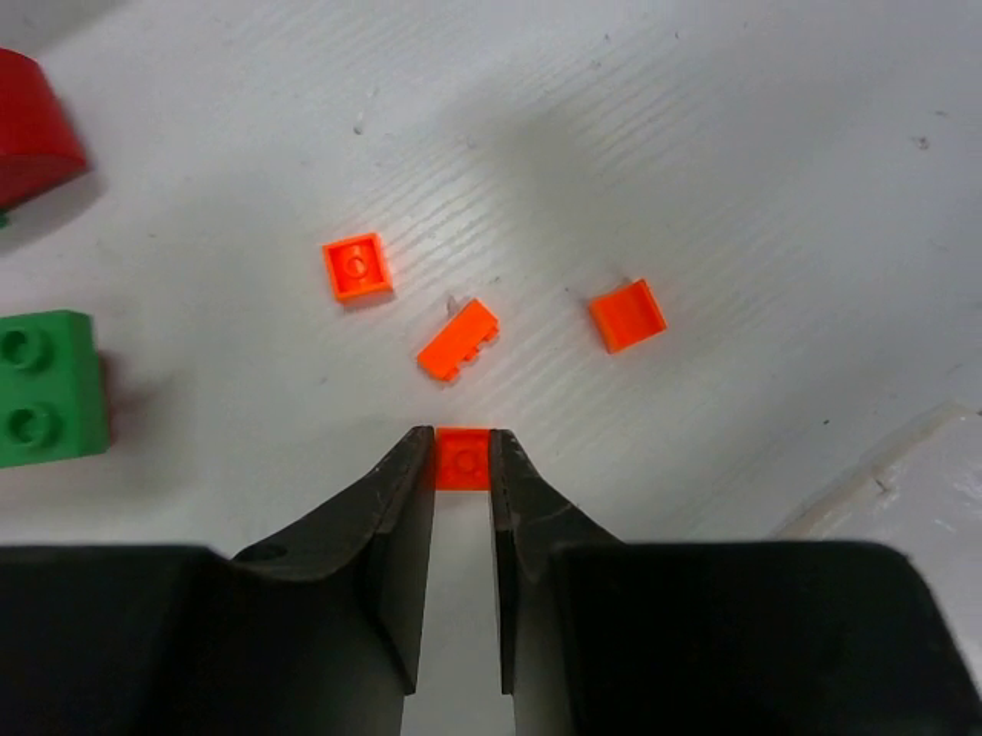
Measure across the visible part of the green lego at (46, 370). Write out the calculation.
Real size ≈ 3.1 cm
Edges: (40, 313), (56, 459)
Apparent size = sqrt((56 - 40)^2 + (459 - 313)^2) = 147 px
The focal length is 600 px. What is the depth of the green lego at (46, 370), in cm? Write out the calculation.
Distance from the camera = focal length * real size / apparent size = 600 * 3.1 / 147 = 12.7 cm
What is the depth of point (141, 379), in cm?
17.1
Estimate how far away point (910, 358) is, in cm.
17.7
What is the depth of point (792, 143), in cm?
17.9
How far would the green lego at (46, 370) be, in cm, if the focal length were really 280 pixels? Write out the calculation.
Distance from the camera = focal length * real size / apparent size = 280 * 3.1 / 147 = 5.9 cm
